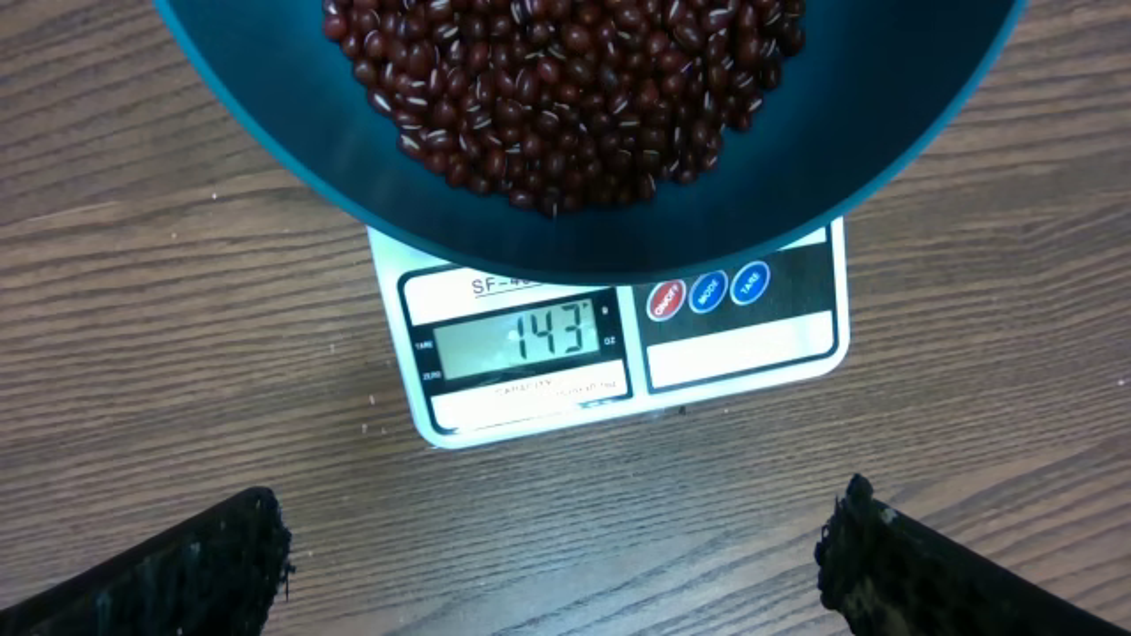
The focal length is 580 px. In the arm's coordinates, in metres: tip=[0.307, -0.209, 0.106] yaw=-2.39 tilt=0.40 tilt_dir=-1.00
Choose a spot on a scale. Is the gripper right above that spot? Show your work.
Scale: pixel (532, 359)
Where the gripper would land: (542, 400)
Gap right in the picture ≈ -0.003 m
Gap up in the picture ≈ 0.015 m
Picture right, in the arm's axes = (cos(yaw), sin(yaw)) = (cos(-2.39), sin(-2.39)) = (-0.731, -0.683)
Picture up, in the arm's axes = (-sin(yaw), cos(yaw)) = (0.683, -0.731)
Move = gap right × picture right + gap up × picture up = -0.003 × (-0.731, -0.683) + 0.015 × (0.683, -0.731) = (0.012, -0.009) m
New position = tip + move = (0.307, -0.209) + (0.012, -0.009) = (0.319, -0.218) m
Length of the move = √(0.012² + (-0.009)²) = 0.015 m
Lined up (within 0.02 m)? 0.015 < 0.02, so yes
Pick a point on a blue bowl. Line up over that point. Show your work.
Blue bowl: pixel (880, 78)
Where the gripper would land: (542, 400)
Gap right in the picture ≈ 0.072 m
Gap up in the picture ≈ 0.086 m
Picture right, in the arm's axes = (cos(yaw), sin(yaw)) = (cos(-2.39), sin(-2.39)) = (-0.731, -0.683)
Picture up, in the arm's axes = (-sin(yaw), cos(yaw)) = (0.683, -0.731)
Move = gap right × picture right + gap up × picture up = 0.072 × (-0.731, -0.683) + 0.086 × (0.683, -0.731) = (0.006, -0.112) m
New position = tip + move = (0.307, -0.209) + (0.006, -0.112) = (0.313, -0.321) m
Length of the move = √(0.006² + (-0.112)²) = 0.112 m
Lined up to begin with (within 0.02 m)? 0.112 ≥ 0.02, so no
